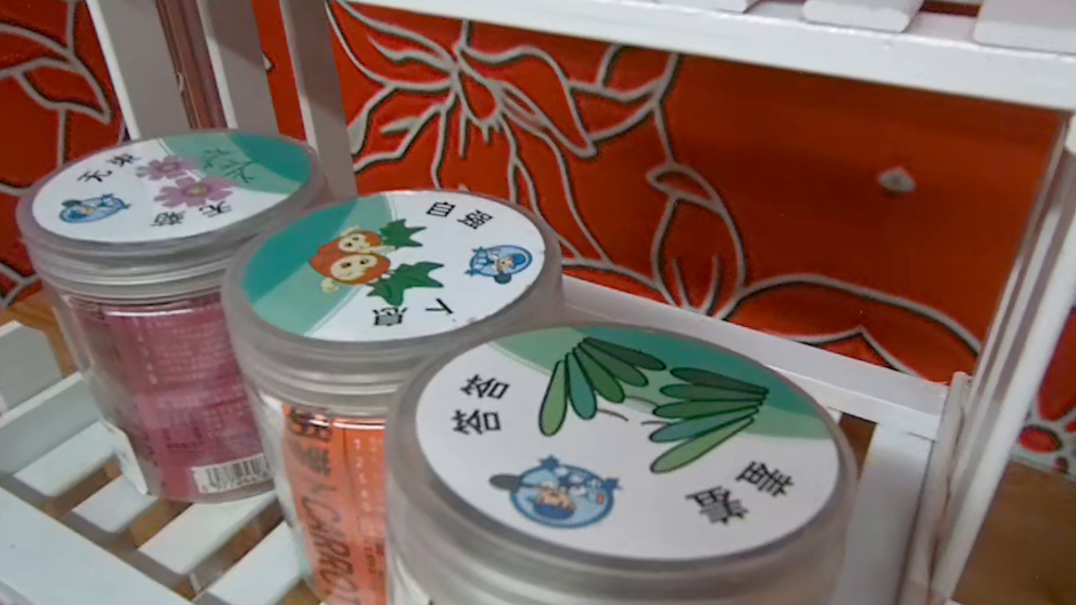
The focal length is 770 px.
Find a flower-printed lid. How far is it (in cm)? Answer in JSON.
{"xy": [620, 444], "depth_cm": 13.0}
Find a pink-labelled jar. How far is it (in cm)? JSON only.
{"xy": [140, 220], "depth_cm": 21.1}
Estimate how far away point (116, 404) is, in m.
0.23
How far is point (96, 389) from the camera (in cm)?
23.1
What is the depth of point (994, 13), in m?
0.14
